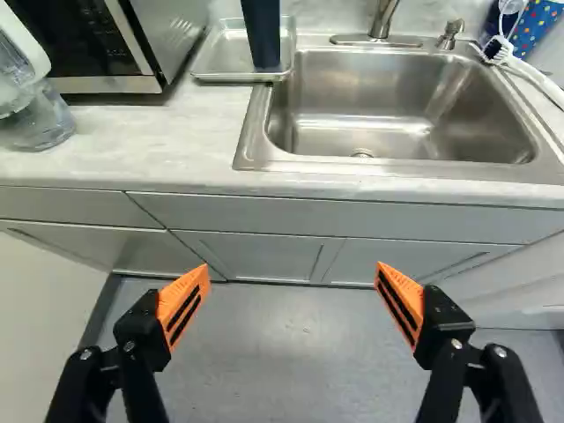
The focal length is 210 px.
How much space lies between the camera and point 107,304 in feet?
3.332

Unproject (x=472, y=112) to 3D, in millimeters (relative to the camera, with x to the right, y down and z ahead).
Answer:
(483, -286, 555)

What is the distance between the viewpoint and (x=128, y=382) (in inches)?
3.49

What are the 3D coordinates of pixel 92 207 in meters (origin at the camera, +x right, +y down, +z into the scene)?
(-0.428, -0.026, 0.451)

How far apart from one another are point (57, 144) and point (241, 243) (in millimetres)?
433

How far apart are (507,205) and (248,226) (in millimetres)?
505

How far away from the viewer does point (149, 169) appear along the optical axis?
372 millimetres

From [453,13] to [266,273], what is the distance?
1.065 m

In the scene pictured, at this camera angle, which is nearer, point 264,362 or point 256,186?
point 256,186

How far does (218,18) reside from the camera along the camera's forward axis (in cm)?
62.2

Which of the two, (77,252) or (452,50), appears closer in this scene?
(452,50)

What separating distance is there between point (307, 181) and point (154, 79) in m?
0.357

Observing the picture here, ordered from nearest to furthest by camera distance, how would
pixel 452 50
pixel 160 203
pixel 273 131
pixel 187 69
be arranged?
pixel 160 203, pixel 273 131, pixel 187 69, pixel 452 50

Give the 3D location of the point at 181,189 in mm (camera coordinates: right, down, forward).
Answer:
(-197, -53, 377)

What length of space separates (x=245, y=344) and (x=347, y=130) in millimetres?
991

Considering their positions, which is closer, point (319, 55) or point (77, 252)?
point (319, 55)

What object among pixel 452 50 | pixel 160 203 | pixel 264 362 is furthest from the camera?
pixel 264 362

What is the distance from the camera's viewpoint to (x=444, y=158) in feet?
2.046

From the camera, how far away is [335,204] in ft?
1.278

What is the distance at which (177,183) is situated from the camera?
1.203 feet

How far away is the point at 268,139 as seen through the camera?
404mm

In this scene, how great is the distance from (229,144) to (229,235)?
239mm

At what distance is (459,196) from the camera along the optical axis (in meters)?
0.357
